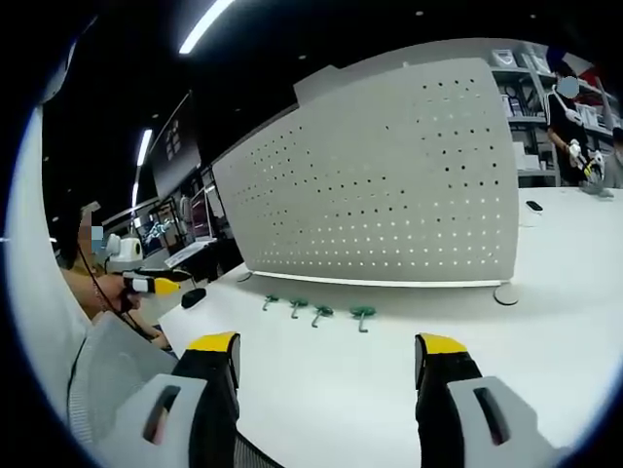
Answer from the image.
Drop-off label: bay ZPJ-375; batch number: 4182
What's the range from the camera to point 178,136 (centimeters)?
65.2
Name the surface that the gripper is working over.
It is working over a smooth white tabletop.
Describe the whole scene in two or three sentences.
A large pale board full of small holes stands on a white table, with four small green hook-like pieces lying in a row in front of it. Two black and grey gripper jaws with yellow tips reach in from the bottom of the view. Behind the table are people, shelves of items and a dark ceiling with bright strip lights.
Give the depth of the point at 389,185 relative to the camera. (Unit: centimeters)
31.0
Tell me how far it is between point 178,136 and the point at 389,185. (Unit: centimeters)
89.3
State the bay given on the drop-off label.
The drop-off bay is ZPJ-375.
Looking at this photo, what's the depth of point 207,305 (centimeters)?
50.6
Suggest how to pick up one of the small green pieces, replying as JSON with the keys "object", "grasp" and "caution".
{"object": "small green hook-like piece", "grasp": "close the jaws gently around its narrow stem", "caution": "avoid bumping the neighbouring pieces or the board behind"}
